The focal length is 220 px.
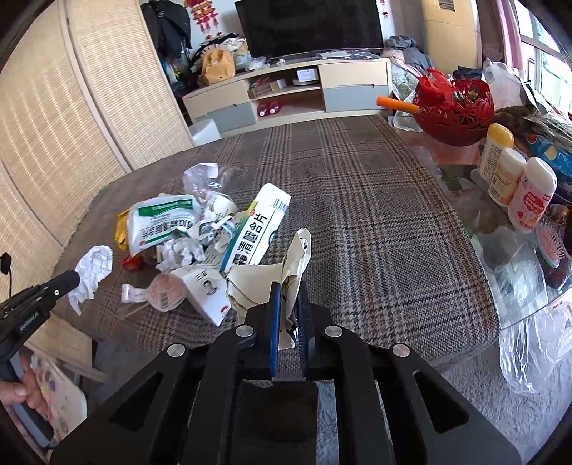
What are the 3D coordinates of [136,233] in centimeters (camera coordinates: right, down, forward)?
(-18.3, -0.3, 22.8)

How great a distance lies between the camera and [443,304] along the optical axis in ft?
0.545

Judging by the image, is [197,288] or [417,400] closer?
[417,400]

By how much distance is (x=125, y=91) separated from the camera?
618mm

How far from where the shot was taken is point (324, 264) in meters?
0.230

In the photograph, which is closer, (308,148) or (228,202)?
(228,202)

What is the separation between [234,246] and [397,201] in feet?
0.700

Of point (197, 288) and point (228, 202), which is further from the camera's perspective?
point (228, 202)

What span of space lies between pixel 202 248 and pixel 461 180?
55.6 cm

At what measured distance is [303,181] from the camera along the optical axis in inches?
13.20

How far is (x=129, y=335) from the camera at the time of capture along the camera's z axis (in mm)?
217

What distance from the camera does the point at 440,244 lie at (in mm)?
209

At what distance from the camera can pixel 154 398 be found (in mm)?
40

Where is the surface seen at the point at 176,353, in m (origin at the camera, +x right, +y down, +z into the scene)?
(-0.037, 0.040, 0.060)

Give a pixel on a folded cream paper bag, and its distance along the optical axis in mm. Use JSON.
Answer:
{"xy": [282, 271], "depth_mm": 140}

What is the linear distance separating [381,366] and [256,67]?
1.646 metres

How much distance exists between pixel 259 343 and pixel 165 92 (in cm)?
127.9

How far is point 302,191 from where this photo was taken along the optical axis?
31.8 cm
